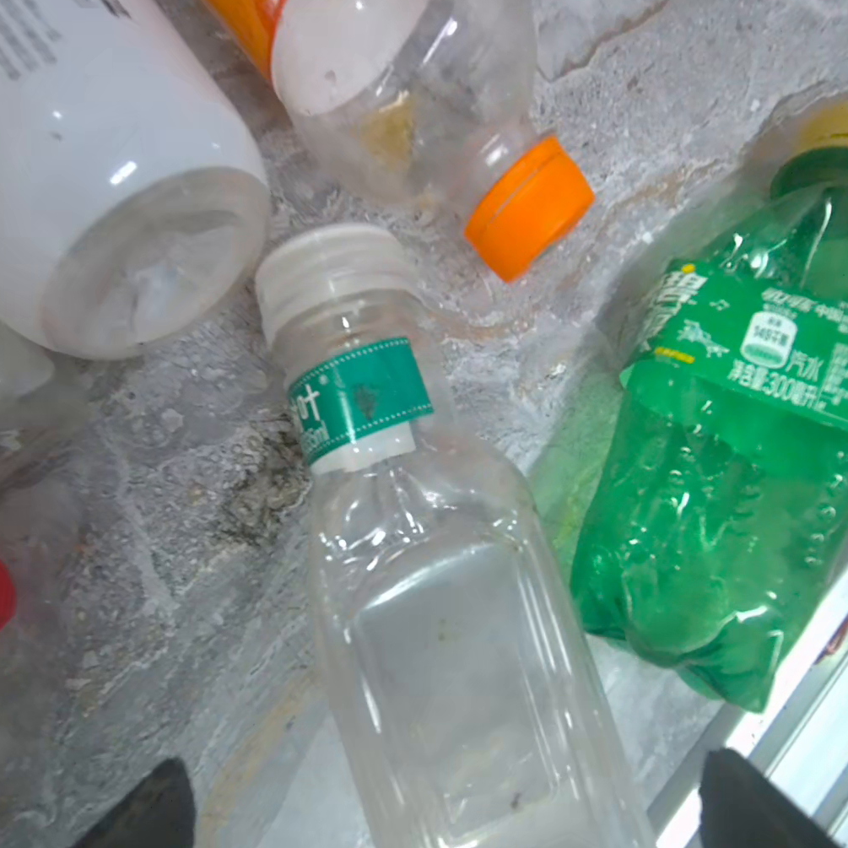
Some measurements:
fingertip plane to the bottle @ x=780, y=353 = 3.1 in.
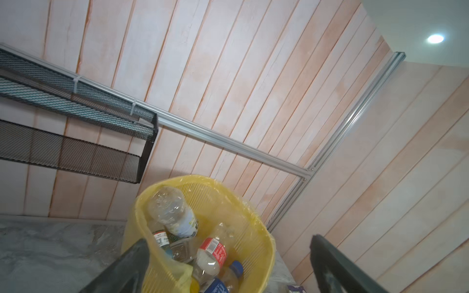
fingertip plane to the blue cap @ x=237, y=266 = 6.7 in.
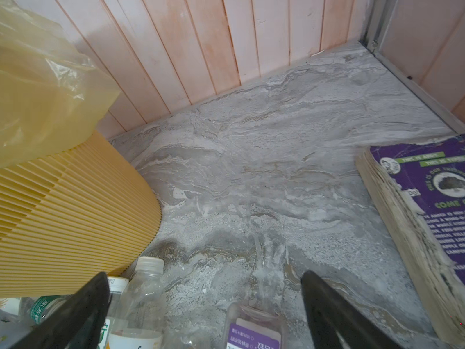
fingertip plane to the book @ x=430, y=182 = 5.2 in.
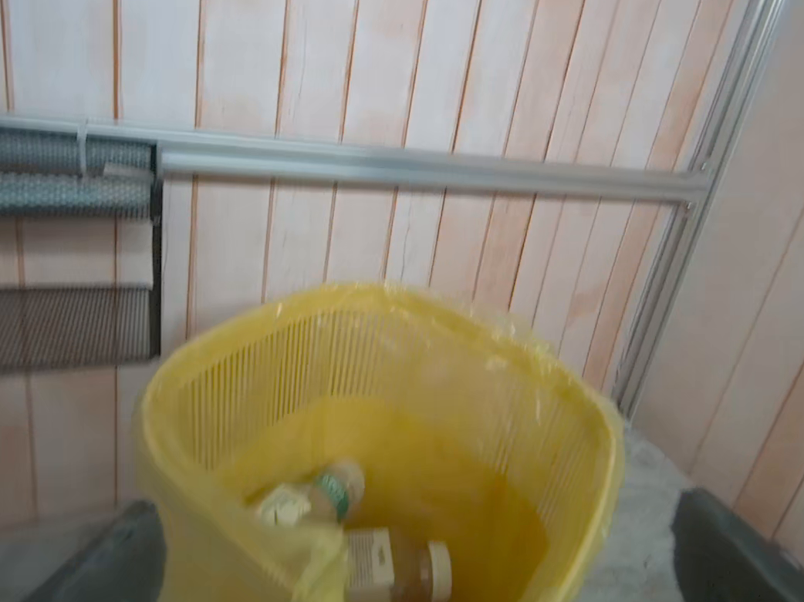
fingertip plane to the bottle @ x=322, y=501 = 9.0 in.
